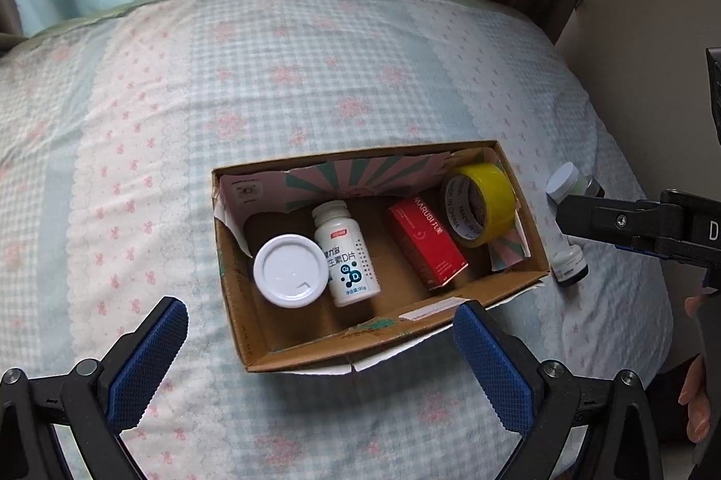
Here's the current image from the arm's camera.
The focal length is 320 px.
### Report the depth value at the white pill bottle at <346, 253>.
Its depth is about 31 centimeters.

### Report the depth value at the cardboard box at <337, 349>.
Its depth is about 23 centimeters.

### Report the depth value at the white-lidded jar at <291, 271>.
Its depth is about 29 centimeters.

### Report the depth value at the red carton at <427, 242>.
Its depth is about 33 centimeters.

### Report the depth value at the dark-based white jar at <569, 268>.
Its depth is about 34 centimeters.

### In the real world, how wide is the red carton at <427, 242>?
It's about 6 centimeters across.

